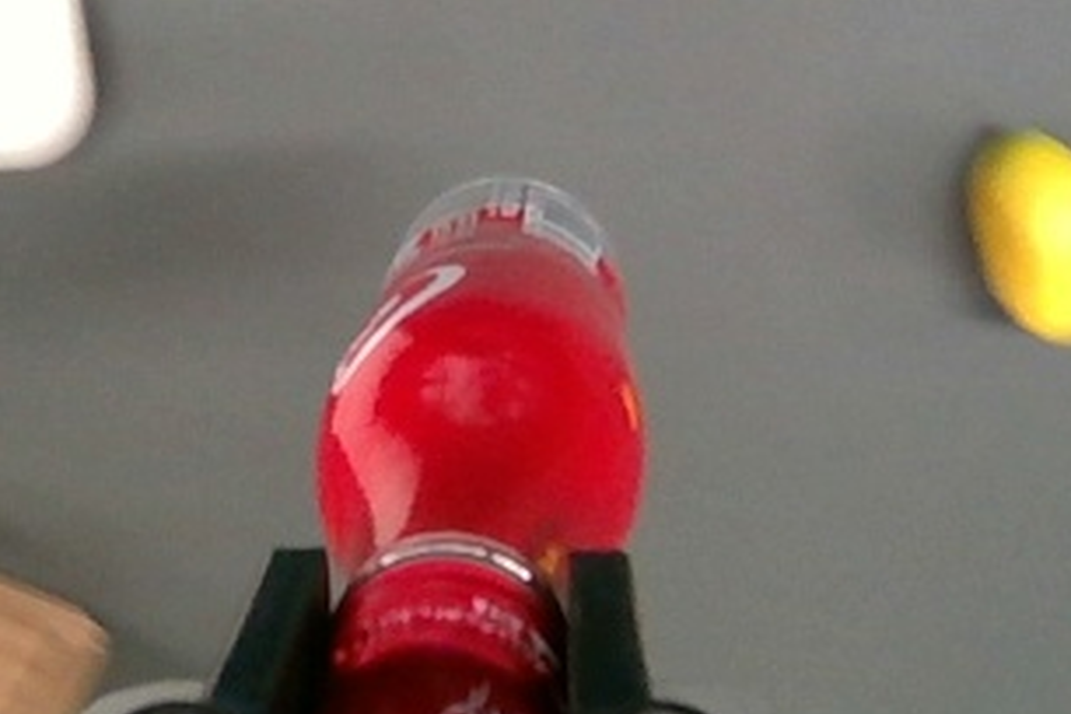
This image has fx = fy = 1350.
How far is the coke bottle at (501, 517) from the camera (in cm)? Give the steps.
Physical size ≈ 4.2 cm
Endpoints: (322, 516), (630, 519)
Size in the image = √((630 - 322)² + (519 - 516)²) = 308 px
Distance = focal length × physical size / size in the image = 1350 × 4.2 / 308 = 18.4 cm
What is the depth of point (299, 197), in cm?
55.3
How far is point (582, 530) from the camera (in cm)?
17.4
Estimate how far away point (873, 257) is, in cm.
56.5
